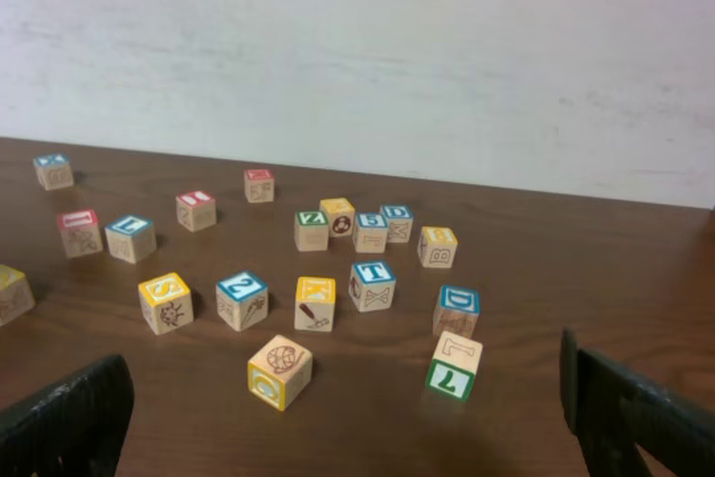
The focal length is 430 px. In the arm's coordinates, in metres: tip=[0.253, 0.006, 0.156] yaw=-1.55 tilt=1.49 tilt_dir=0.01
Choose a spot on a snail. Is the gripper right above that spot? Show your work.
Snail: pixel (280, 369)
Where the gripper would land: below the picture
Offset right in the picture ≈ -0.030 m
Offset up in the picture ≈ 0.127 m
Picture right, in the arm's axes = (cos(yaw), sin(yaw)) = (cos(-1.55), sin(-1.55)) = (0.021, -1.000)
Picture up, in the arm's axes = (-sin(yaw), cos(yaw)) = (1.000, 0.021)
Move = offset right × picture right + offset up × picture up = -0.030 × (0.021, -1.000) + 0.127 × (1.000, 0.021) = (0.126, 0.033) m
Goal = tip + move = (0.253, 0.006) + (0.126, 0.033) = (0.379, 0.039) m
Length of the move = √(0.126² + 0.033²) = 0.130 m
Lined up (within 0.02 m)? 0.130 ≥ 0.02, so no
